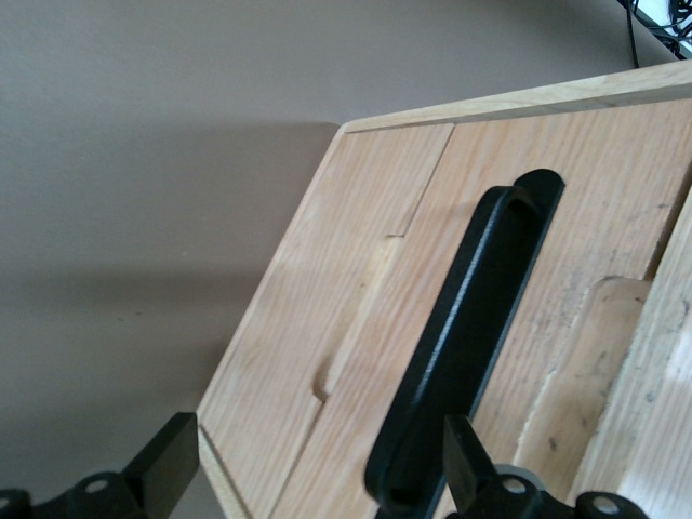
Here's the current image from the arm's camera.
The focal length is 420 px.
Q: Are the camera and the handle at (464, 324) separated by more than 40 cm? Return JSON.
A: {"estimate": false}
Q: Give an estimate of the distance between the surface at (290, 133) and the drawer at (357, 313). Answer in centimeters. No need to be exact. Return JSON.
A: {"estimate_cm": 20}
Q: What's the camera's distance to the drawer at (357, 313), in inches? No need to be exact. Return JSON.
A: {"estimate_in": 11}
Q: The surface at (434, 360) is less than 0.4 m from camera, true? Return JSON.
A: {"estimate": true}
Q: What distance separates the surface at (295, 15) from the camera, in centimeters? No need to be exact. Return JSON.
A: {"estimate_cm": 39}
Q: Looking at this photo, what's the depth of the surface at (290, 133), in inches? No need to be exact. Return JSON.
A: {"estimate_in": 16}
